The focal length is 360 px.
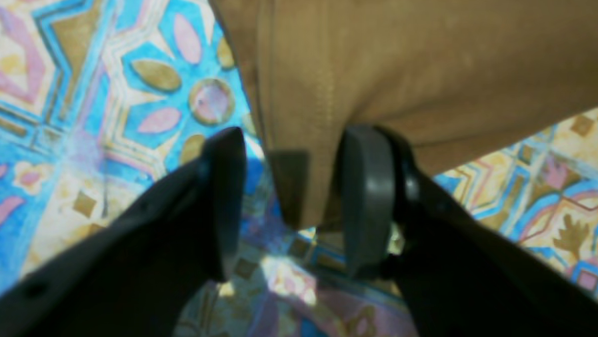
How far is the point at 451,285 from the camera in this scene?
0.075 m

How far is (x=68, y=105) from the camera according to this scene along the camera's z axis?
0.136m

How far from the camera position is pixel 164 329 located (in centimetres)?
8.2

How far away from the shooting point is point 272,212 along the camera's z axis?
149 mm

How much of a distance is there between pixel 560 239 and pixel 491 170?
47mm

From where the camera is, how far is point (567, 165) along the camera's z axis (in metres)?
0.155

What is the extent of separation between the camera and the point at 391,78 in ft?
0.405

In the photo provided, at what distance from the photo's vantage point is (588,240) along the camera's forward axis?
16.0 centimetres

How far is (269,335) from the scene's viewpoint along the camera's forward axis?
0.156m

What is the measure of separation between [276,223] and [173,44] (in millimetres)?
80

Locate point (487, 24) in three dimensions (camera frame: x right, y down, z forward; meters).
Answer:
(0.065, -0.049, 0.123)

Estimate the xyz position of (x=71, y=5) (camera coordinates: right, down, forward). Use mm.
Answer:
(-82, -59, 132)

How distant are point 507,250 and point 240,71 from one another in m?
0.105

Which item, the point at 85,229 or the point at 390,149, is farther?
the point at 85,229

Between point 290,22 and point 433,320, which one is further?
point 290,22

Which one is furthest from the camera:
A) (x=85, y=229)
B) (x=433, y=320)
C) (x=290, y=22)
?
(x=85, y=229)

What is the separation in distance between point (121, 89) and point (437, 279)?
0.125 meters

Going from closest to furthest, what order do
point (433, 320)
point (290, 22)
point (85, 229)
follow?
point (433, 320) < point (290, 22) < point (85, 229)

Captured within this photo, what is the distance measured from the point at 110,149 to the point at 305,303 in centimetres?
10.0

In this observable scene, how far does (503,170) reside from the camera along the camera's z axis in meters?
0.153

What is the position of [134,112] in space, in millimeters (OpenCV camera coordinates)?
(-62, -21, 137)

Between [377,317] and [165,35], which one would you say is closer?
[165,35]
